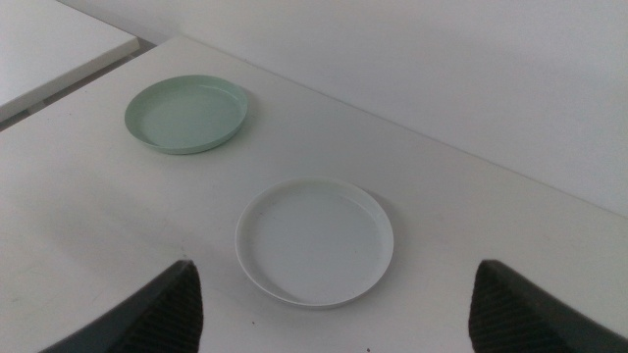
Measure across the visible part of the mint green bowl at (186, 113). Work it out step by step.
Actual size ≈ 18.0 cm
Edges: (125, 114), (245, 114)
Size in the image = 245 − 125 = 120 px
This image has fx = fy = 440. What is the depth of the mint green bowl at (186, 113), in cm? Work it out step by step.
Distance = focal length × actual size ÷ size in the image = 440 × 18.0 ÷ 120 = 66.0 cm
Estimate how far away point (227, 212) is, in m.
0.574
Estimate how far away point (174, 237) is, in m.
0.545
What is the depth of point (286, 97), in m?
0.738
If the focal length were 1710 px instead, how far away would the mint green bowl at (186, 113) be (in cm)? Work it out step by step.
Distance = focal length × actual size ÷ size in the image = 1710 × 18.0 ÷ 120 = 256.5 cm
